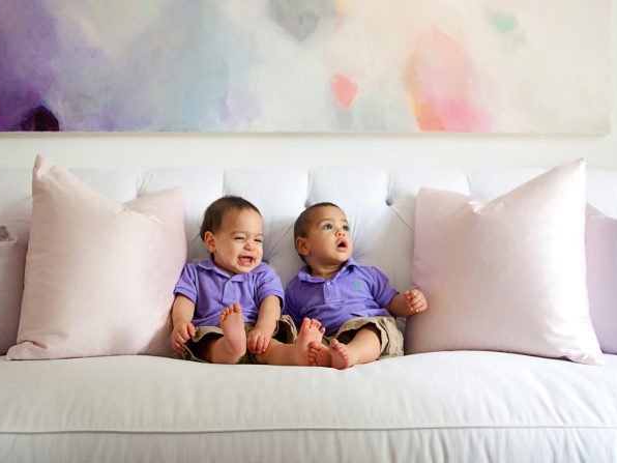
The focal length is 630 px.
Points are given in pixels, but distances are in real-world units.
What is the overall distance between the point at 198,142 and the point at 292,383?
4.01 feet

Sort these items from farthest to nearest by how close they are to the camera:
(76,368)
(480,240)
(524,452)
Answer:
(480,240) > (76,368) > (524,452)

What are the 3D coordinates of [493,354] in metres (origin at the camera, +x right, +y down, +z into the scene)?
(0.42, 0.28, 1.46)

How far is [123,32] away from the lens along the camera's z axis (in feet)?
7.09

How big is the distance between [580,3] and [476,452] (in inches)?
70.5

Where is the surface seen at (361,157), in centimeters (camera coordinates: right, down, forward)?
(19, -26, 226)

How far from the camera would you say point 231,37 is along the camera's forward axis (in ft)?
7.16

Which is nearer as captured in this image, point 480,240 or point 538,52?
point 480,240

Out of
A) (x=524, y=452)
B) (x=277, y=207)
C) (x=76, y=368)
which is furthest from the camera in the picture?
(x=277, y=207)

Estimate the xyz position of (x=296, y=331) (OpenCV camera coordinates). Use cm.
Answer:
(-3, 27, 172)

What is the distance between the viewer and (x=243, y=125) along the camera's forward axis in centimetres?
219

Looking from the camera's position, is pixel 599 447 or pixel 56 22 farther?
pixel 56 22

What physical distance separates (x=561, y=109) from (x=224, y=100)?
3.93ft

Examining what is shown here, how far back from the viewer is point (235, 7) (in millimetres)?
2186

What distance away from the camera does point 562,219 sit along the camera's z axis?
1608mm

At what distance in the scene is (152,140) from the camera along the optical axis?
87.1 inches

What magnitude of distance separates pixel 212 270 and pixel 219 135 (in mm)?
637

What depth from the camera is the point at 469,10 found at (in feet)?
7.32

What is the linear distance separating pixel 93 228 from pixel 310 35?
3.49ft

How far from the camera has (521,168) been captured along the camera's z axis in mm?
2255

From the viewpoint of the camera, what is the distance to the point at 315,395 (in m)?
1.18

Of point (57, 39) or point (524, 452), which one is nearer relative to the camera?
point (524, 452)

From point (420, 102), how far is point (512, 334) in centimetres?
100
